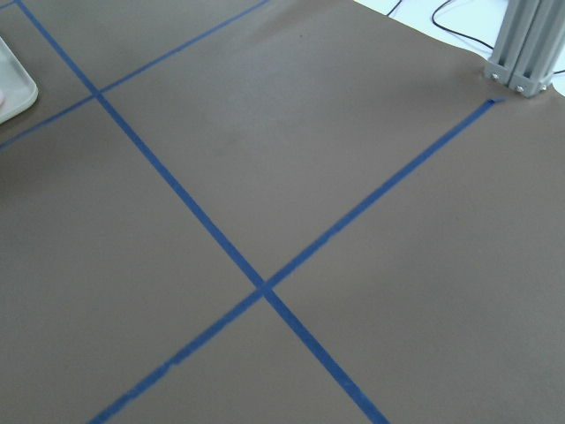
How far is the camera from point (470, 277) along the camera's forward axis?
362 mm

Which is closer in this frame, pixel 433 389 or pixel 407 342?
pixel 433 389

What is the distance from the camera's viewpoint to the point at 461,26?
0.74 metres

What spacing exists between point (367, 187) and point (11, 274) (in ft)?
1.26

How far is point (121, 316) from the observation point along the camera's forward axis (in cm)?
38.2

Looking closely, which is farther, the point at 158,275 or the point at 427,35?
the point at 427,35

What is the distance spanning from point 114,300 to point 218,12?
49.9 cm

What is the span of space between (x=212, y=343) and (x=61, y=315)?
155 mm

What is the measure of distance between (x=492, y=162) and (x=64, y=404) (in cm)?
46.5

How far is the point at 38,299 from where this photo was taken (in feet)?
1.33

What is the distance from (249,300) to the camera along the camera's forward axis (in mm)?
376

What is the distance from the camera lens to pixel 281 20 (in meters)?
0.63

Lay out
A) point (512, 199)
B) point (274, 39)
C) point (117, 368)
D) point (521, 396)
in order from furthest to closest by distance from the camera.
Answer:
point (274, 39) → point (512, 199) → point (117, 368) → point (521, 396)

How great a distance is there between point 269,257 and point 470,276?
0.18 m

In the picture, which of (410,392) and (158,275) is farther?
(158,275)

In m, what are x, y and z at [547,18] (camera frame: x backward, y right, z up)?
(-0.404, 0.263, 0.191)

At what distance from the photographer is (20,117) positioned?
1.895ft

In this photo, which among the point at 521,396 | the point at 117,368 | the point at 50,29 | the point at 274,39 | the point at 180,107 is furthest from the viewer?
the point at 50,29

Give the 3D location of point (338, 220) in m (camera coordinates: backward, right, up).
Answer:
(-0.413, 0.056, -0.010)

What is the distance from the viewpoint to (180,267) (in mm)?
405

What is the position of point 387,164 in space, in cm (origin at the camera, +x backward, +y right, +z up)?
(-44.6, 11.4, 5.0)

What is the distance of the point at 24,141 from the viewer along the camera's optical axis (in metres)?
0.55

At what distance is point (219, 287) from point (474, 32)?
65.5cm
